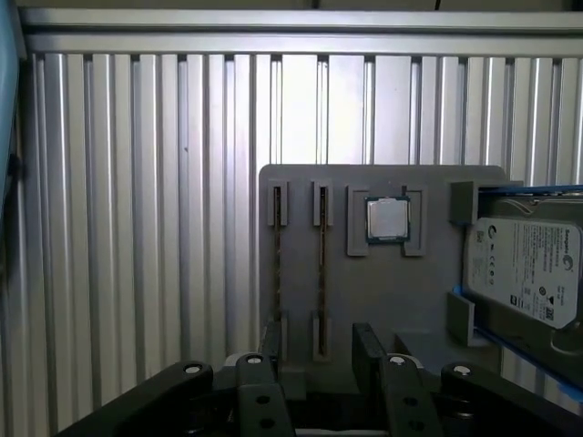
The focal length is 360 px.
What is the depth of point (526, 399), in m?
0.091
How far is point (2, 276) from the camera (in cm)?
31.2
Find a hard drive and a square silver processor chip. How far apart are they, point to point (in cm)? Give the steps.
Hard drive: at (523, 259), depth ≈ 22.4 cm
Square silver processor chip: at (387, 213), depth ≈ 28.9 cm
Offset in the image plane ≈ 7.5 cm
Depth offset = 28.9 - 22.4 = 6.5 cm
Total distance = sqrt(offset in the image plane^2 + depth offset^2) = sqrt(7.5^2 + 6.5^2) = 9.9 cm
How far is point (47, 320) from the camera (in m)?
0.316
